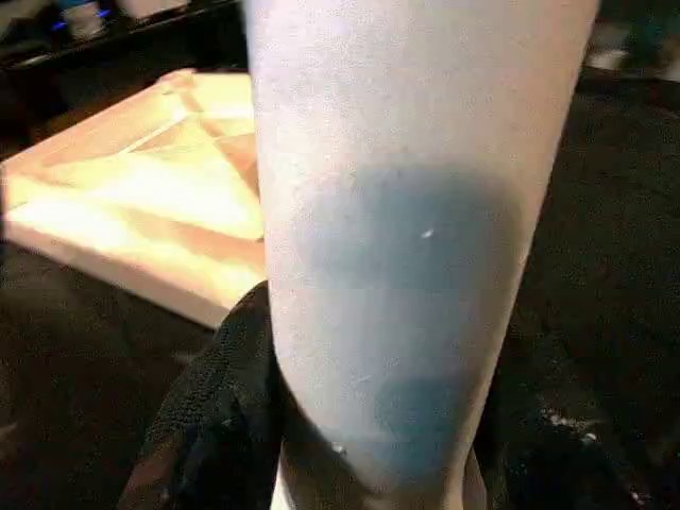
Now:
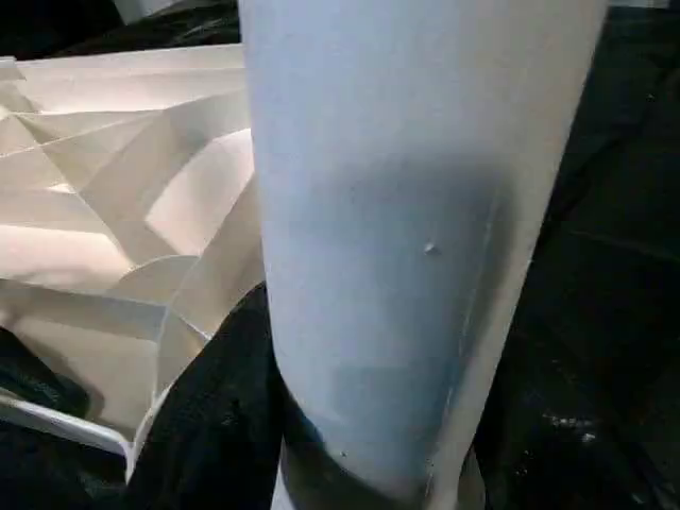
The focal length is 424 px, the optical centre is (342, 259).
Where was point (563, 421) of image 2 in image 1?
on the gripper
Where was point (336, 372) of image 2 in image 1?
moved
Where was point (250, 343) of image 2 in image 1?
on the gripper
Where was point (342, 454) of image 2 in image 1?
moved
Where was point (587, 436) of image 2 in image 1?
on the gripper
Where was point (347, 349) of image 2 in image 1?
moved
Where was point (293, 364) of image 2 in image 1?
moved
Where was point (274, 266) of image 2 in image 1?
moved
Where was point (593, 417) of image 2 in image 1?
on the gripper
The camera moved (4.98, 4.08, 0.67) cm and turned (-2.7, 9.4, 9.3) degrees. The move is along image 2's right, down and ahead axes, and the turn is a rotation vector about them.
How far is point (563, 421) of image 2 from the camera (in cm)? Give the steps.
Same point in image 1: it moves with the camera, so can't triangulate
Estimated depth ≈ 5.9 cm
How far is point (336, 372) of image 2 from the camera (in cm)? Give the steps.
Same point in image 1: it moved, so can't triangulate
Estimated depth ≈ 6.3 cm
